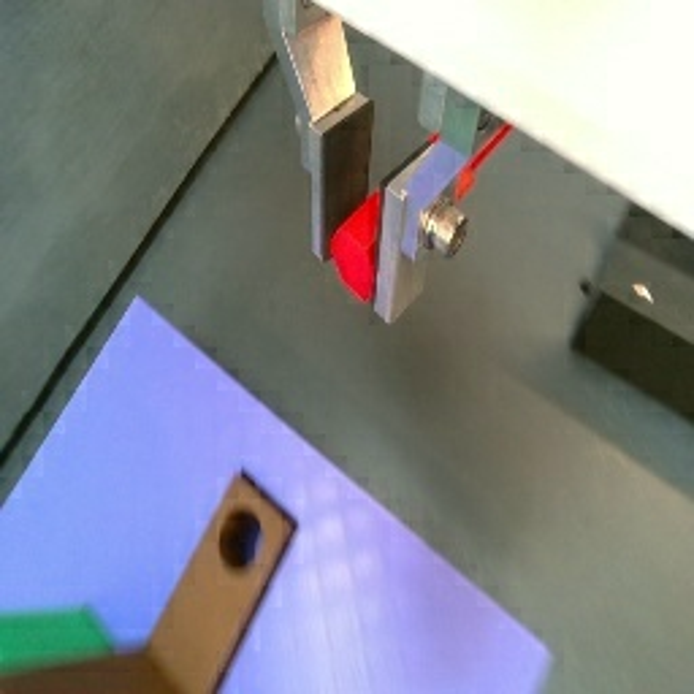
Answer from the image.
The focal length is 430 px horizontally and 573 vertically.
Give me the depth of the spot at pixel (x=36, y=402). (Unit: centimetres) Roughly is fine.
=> 29 cm
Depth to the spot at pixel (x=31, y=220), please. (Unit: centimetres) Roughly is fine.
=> 27 cm
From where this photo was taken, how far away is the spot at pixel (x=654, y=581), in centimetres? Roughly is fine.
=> 20 cm
